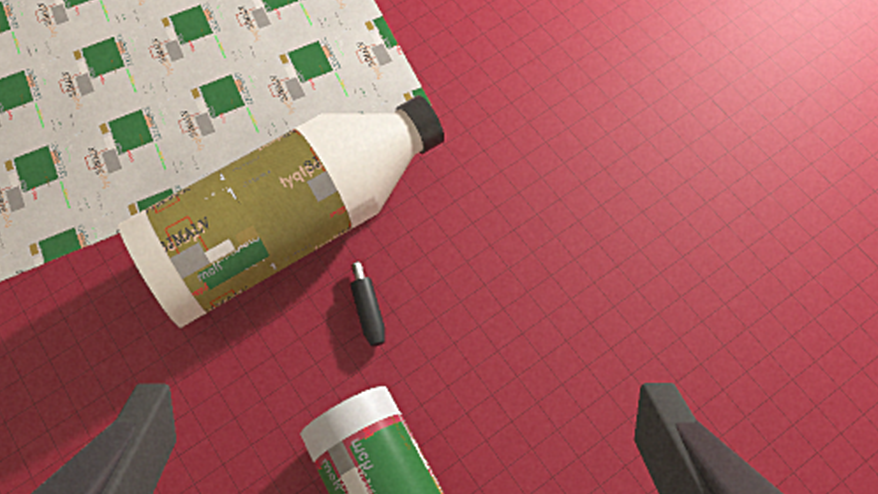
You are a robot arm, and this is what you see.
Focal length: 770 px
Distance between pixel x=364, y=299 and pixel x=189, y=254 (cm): 9.5
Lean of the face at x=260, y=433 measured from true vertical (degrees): 90
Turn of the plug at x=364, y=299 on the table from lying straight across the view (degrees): 73
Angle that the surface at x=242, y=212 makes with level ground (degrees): 16
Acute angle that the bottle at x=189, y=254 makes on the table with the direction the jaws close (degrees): 32
